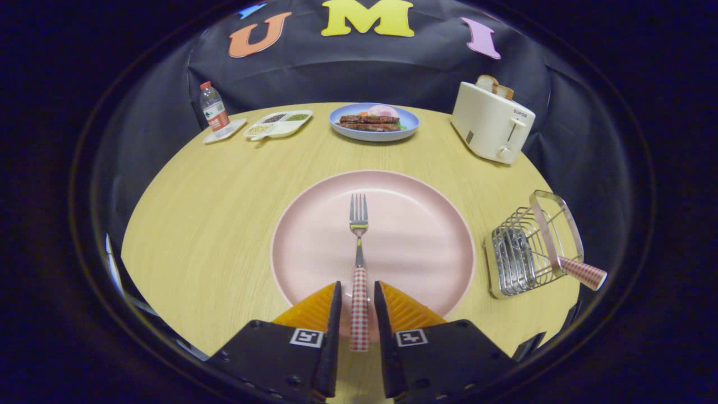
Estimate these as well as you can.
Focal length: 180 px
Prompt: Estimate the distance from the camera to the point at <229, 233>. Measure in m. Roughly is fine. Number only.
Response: 0.18

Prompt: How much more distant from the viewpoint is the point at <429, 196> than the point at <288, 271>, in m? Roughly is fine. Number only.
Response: 0.06

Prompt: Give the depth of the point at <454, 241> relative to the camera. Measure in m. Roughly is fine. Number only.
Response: 0.17

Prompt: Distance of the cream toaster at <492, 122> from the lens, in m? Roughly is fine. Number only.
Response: 0.24

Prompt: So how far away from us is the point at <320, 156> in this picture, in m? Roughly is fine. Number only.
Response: 0.29

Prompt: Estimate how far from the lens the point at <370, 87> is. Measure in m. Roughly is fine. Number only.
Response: 0.53

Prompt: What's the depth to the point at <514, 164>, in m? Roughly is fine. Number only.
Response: 0.33

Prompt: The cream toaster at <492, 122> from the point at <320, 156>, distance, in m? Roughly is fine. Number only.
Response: 0.33

